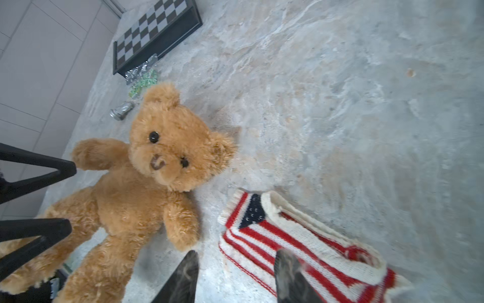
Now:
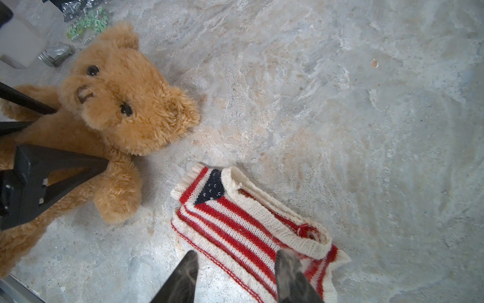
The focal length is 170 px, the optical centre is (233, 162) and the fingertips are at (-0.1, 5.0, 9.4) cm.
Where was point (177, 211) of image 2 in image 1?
[223, 235]
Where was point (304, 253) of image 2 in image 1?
[356, 278]
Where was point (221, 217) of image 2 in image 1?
[264, 240]
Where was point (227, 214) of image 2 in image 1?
[270, 237]
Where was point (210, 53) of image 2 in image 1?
[240, 90]
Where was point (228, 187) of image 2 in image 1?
[269, 211]
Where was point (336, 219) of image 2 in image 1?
[389, 240]
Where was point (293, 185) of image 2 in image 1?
[334, 205]
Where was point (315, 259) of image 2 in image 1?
[370, 284]
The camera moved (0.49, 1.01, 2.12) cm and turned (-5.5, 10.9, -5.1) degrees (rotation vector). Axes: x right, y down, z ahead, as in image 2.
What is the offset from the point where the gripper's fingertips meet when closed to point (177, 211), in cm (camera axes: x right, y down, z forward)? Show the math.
Same point in image 1: (223, 235)
Lens distortion: small
Without the rotation = (223, 235) rotated by (5.5, -10.9, 5.1) degrees = (185, 216)
Parallax in x = 185 - 177 = 8 px, too small to triangulate
Estimated depth ≈ 20.3 cm
Right of the camera ≈ -6.6 cm
Down from the camera ≈ 5.4 cm
Offset = (right, down, depth) - fingertips = (-6.6, 5.4, 20.3) - (-0.1, 5.0, 9.4) = (-6.5, 0.4, 10.9) cm
Is that point where the fingertips would close? no
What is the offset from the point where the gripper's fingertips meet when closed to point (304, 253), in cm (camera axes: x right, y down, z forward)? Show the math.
Same point in image 1: (356, 278)
Lens distortion: small
Without the rotation = (356, 278) rotated by (5.5, -10.9, 5.1) degrees = (299, 253)
Parallax in x = 299 - 304 = -5 px, too small to triangulate
Estimated depth ≈ 16.5 cm
Right of the camera ≈ 7.0 cm
Down from the camera ≈ 8.2 cm
Offset = (right, down, depth) - fingertips = (7.0, 8.2, 16.5) - (-0.1, 5.0, 9.4) = (7.1, 3.2, 7.1) cm
Is that point where the fingertips would close? no
